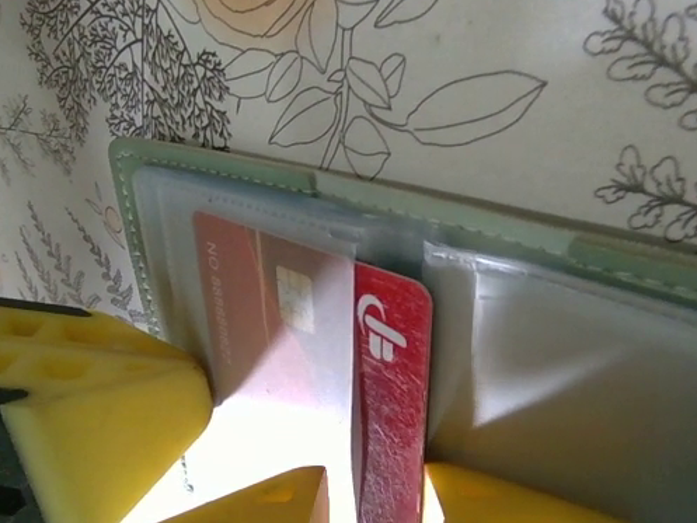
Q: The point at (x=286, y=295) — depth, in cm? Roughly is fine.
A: Roughly 10cm.
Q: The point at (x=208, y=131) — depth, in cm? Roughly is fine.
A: Roughly 11cm.
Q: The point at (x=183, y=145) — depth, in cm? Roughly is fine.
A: Roughly 12cm.
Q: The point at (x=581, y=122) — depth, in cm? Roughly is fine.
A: Roughly 6cm.
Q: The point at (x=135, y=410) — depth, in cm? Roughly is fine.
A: Roughly 11cm.
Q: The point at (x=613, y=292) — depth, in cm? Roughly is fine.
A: Roughly 6cm.
